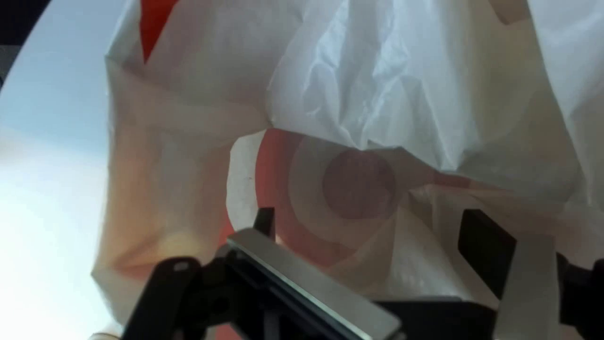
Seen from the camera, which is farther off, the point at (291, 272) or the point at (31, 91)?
The point at (31, 91).
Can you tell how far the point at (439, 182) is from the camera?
Around 207 mm.
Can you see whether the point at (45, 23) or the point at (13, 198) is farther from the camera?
The point at (13, 198).
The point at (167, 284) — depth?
Around 92 mm.
